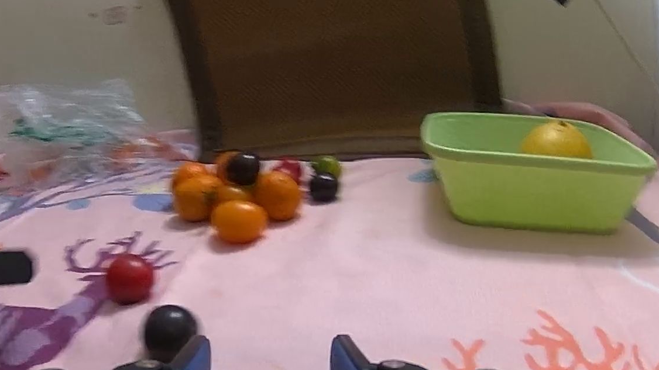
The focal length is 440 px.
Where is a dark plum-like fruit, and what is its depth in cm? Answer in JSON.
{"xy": [169, 327], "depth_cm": 18.5}
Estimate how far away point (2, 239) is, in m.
0.361
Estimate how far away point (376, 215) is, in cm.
30.3
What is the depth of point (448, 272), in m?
0.225
